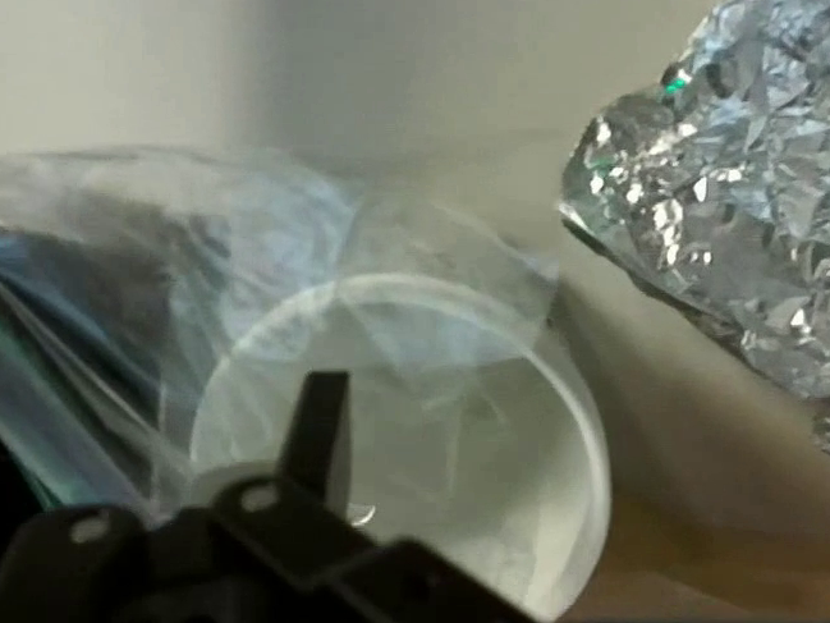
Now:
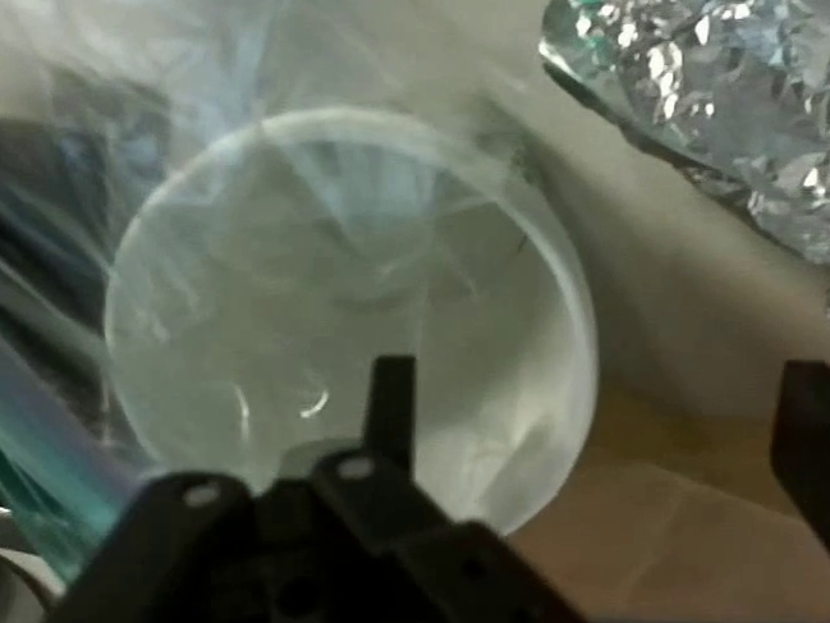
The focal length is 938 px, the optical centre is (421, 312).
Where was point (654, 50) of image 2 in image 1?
[658, 206]
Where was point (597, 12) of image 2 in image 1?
[609, 173]
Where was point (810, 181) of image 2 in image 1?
[797, 320]
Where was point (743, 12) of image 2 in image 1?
[735, 175]
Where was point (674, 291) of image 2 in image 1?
[678, 412]
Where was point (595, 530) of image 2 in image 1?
out of view
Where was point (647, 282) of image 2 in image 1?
[653, 404]
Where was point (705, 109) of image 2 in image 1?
[703, 257]
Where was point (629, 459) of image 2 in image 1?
[638, 569]
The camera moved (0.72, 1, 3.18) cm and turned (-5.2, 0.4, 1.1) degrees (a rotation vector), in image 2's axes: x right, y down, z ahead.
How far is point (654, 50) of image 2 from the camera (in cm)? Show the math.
Same point in image 1: (658, 206)
Lens distortion: small
Corrected for the turn = (658, 206) rotated by (5.2, -0.4, -1.1) degrees = (652, 114)
Shift in y = 114 - 50 = 64 px
Pixels from centre = 114 - 312 = -198 px
Depth = (focal length * move down - pixels from centre * move ahead) / shift = (938 * 1 - (-198) * 3.18) / 64 = (938 - (-629.64)) / 64 = 1567.64 / 64 = 24.5 cm
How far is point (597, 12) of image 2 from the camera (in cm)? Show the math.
Same point in image 1: (609, 173)
Lens distortion: small
Corrected for the turn = (609, 173) rotated by (5.2, -0.4, -1.1) degrees = (602, 81)
Shift in y = 81 - 12 = 69 px
Pixels from centre = 81 - 312 = -231 px
Depth = (focal length * move down - pixels from centre * move ahead) / shift = (938 * 1 - (-231) * 3.18) / 69 = (938 - (-734.58)) / 69 = 1672.58 / 69 = 24.2 cm
